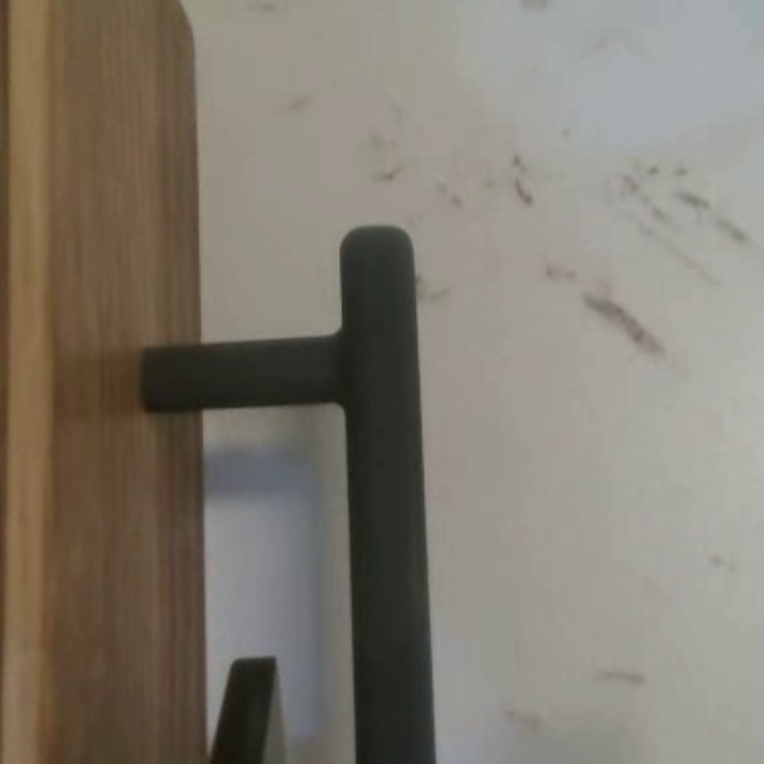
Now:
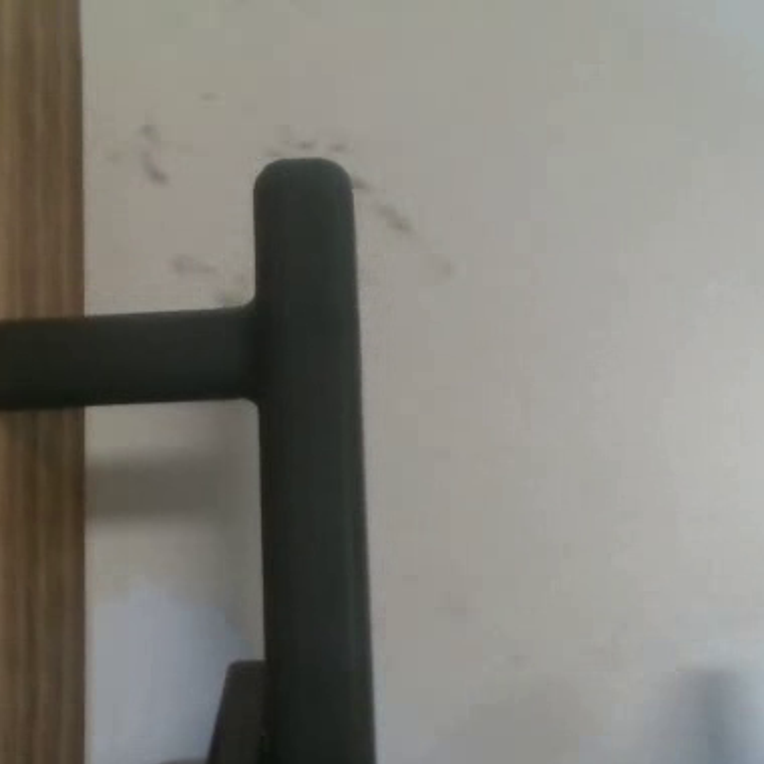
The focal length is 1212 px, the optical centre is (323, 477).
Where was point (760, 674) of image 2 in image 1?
out of view
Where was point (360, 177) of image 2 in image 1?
[707, 197]
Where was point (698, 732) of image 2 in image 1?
out of view
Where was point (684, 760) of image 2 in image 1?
out of view
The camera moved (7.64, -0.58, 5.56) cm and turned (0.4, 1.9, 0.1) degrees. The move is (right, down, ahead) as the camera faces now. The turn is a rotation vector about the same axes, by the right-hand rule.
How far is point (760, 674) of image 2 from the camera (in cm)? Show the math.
In image 1: out of view, so can't triangulate
Estimated depth ≈ 22.6 cm
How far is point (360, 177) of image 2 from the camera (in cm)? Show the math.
In image 1: (707, 197)
Lens distortion: small
Without the rotation = (707, 197) rotated by (-0.4, -1.9, -0.1) degrees = (662, 208)
Parallax in x = 662 - 360 = 302 px
Pixels from centre = 662 - 323 = 339 px
Depth = (focal length × move right - pixels from centre × move ahead) / parallax = (1212 × 7.64 - 339 × 5.56) / 302 = (9259.68 - 1884.84) / 302 = 7374.84 / 302 = 24.4 cm
